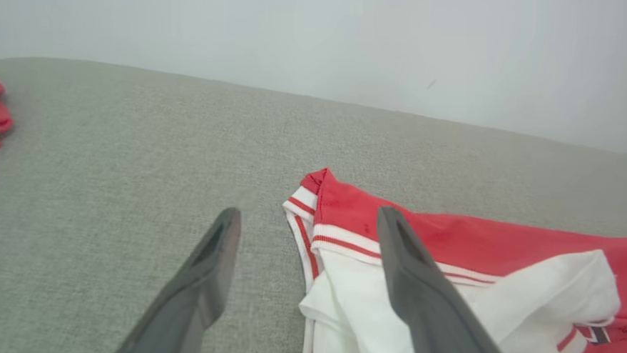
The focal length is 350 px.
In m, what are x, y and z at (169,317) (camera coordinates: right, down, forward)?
(-0.029, 0.028, 0.067)

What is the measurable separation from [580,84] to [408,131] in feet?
1.400

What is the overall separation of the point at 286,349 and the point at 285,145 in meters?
0.177

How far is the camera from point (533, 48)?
0.570m

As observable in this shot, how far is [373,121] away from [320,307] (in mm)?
265

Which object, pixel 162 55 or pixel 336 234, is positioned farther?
pixel 162 55

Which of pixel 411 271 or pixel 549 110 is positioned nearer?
pixel 411 271

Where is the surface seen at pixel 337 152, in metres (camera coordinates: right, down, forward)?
(0.021, -0.021, 0.308)

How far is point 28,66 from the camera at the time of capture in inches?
14.41

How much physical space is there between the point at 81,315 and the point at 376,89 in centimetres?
53.2

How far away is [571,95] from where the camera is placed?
0.613 metres

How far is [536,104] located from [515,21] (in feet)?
0.510

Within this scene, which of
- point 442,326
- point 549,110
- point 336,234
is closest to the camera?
point 442,326

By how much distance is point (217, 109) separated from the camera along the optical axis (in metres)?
0.340

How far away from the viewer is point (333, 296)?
6.67 inches

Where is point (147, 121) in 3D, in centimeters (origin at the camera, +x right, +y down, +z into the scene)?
(-14.2, -4.7, 29.6)

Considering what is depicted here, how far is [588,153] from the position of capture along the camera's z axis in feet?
1.467

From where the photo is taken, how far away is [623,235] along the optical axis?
0.292 m

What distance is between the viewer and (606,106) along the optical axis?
24.71 inches

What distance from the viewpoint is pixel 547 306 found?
14.4cm

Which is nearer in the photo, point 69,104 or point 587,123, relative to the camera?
point 69,104

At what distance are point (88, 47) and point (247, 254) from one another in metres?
0.515

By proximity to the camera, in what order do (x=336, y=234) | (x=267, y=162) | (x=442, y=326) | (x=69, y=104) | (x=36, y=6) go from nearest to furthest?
(x=442, y=326), (x=336, y=234), (x=267, y=162), (x=69, y=104), (x=36, y=6)
